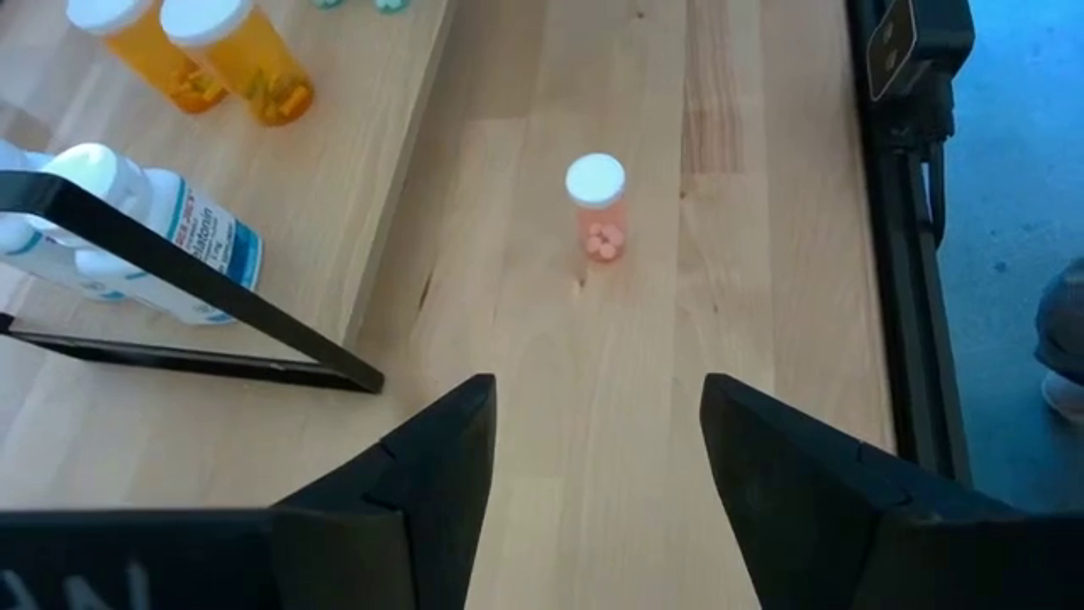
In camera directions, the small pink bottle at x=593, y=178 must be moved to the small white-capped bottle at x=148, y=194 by 0.179 metres left, 0.013 metres down and 0.032 metres back.
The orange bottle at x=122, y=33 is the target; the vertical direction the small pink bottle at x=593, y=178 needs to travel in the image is up.
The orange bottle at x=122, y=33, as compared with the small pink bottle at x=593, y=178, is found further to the left in the image.
